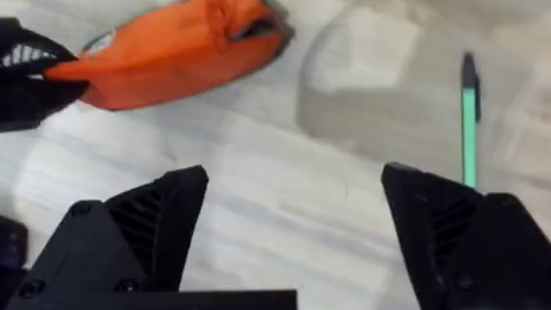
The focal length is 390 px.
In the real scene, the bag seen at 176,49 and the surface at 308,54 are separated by 13.1 cm, point to point.
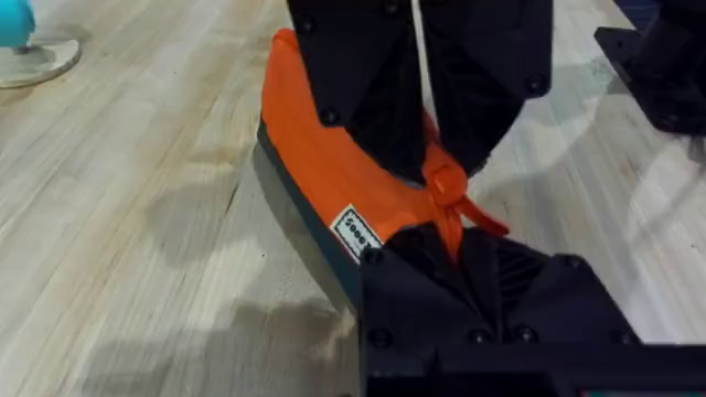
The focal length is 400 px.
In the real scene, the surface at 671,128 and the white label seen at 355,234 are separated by 36.0 cm, point to point.
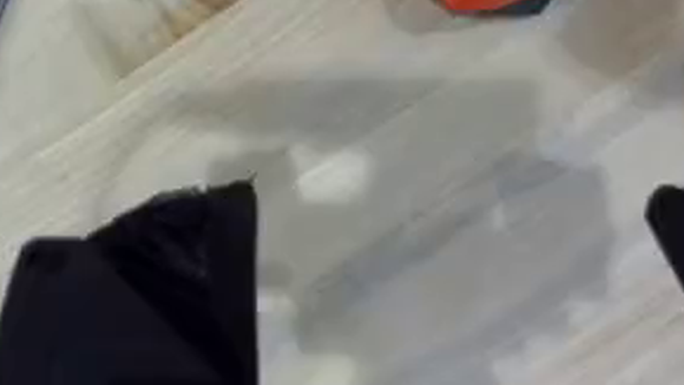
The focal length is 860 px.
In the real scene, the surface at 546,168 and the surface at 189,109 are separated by 17.9 cm, point to point.
